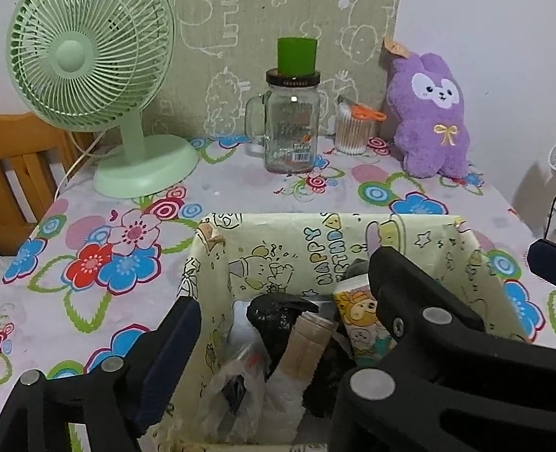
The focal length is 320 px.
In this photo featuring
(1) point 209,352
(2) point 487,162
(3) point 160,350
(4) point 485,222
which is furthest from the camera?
(2) point 487,162

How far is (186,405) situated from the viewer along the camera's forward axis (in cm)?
12.6

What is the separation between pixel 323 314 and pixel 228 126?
16.45 inches

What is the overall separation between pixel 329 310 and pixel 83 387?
0.664 ft

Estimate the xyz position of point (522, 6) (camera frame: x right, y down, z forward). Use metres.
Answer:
(0.485, -0.443, 0.369)

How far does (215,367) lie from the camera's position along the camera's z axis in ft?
0.60

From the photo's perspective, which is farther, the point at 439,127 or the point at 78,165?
the point at 78,165

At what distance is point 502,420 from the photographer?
3.6 cm

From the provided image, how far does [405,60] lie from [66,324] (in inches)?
23.19

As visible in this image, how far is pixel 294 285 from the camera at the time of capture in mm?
244

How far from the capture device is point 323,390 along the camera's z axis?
0.17 meters

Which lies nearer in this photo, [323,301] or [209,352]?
[209,352]

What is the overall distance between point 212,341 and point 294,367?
0.180 feet

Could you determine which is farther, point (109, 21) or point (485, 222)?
point (485, 222)

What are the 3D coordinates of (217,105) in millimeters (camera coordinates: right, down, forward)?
(-109, -211, 522)

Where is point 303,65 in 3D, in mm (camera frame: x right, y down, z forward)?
(30, -204, 364)

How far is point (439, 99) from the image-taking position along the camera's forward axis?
41.5 centimetres

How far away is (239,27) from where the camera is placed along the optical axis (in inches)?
17.13

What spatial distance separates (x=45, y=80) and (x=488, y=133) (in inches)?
31.06

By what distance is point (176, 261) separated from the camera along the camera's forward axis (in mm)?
318

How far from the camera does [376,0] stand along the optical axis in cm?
40.5

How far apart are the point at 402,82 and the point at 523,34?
0.35 meters

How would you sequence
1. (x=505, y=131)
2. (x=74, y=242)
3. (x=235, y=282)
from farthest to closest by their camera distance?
(x=505, y=131) → (x=74, y=242) → (x=235, y=282)
